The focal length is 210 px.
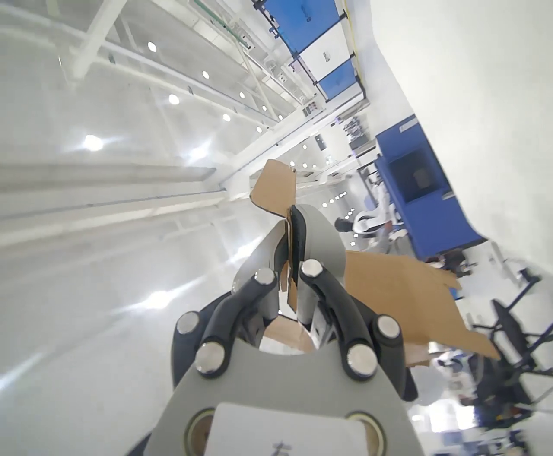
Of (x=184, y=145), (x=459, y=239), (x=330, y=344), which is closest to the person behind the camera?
(x=330, y=344)

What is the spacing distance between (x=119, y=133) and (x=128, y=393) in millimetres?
4215

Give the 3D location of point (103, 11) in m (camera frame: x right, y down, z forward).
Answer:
(-2.257, -2.479, 2.128)

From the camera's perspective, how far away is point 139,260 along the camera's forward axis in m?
3.449

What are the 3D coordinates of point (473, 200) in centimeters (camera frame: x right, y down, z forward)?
(40.7, -3.5, 44.7)

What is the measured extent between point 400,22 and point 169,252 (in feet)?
14.423

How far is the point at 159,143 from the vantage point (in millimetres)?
4182

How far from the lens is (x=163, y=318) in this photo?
3.273m

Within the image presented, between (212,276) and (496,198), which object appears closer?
(496,198)

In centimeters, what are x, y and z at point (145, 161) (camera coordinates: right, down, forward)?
(-283.1, -108.9, 395.2)

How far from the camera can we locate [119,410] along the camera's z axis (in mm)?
2361

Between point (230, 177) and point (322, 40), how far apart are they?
11.393 ft

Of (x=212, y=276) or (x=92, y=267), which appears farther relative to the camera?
(x=212, y=276)

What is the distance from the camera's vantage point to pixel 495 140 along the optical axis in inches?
11.26

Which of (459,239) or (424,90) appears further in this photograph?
(459,239)

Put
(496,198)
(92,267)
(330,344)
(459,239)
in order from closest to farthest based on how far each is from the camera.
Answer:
(330,344), (496,198), (459,239), (92,267)

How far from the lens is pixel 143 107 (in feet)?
12.814

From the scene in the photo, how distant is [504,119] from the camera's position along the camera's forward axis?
0.247 meters

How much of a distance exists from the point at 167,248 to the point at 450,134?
14.459 feet

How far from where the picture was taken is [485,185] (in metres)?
0.372

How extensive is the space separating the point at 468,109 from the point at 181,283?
4337 mm

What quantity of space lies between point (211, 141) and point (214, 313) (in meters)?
5.815

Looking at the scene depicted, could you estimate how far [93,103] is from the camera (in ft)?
10.549
